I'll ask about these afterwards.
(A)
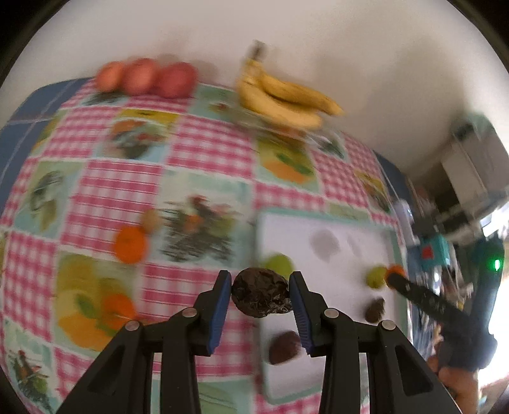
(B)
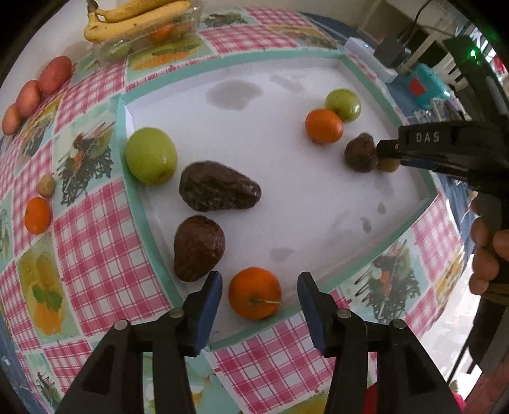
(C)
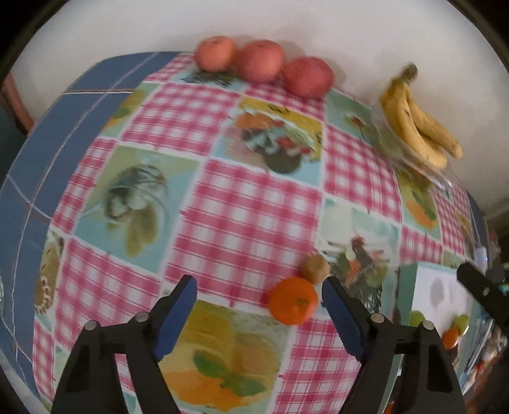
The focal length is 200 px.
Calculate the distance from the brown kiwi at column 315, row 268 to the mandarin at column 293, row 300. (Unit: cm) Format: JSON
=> {"value_cm": 3.6}
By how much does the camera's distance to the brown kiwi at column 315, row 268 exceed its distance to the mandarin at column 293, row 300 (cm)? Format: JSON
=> {"value_cm": 2.2}
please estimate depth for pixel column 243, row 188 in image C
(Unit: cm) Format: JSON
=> {"value_cm": 18.4}
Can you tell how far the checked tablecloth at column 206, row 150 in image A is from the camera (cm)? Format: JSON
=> {"value_cm": 26.1}
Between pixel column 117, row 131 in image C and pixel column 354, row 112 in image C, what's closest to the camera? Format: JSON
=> {"value": "pixel column 117, row 131 in image C"}
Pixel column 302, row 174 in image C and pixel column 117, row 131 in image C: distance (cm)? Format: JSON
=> {"value_cm": 23.7}
